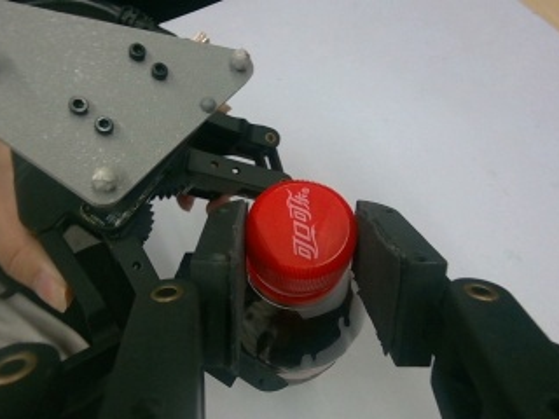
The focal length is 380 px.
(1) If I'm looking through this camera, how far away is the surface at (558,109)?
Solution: about 14.4 in
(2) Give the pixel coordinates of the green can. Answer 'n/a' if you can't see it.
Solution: n/a
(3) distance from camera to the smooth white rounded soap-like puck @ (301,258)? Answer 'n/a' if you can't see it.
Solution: n/a
